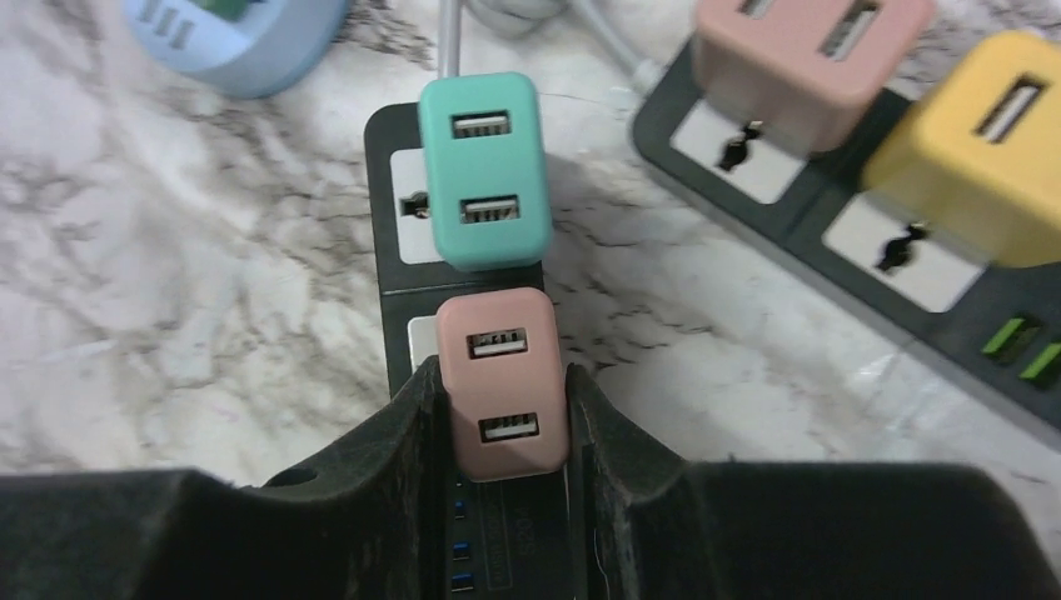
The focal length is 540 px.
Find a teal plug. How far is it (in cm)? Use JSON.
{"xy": [481, 119], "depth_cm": 11.6}
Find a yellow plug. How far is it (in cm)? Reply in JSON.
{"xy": [962, 165], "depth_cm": 9.6}
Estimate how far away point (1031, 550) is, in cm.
3.1
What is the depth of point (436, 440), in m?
0.114
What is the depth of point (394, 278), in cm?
15.9
